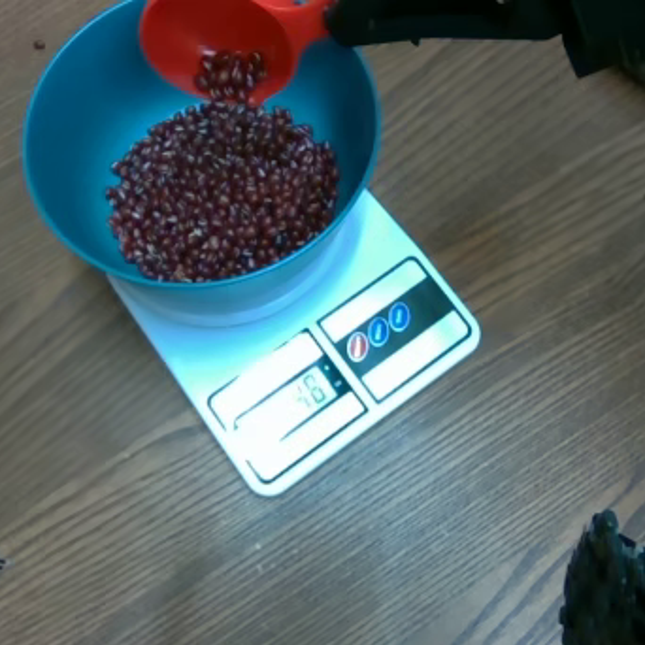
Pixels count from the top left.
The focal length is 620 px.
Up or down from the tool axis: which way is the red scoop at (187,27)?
Up.
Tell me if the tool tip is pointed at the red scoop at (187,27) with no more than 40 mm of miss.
No.
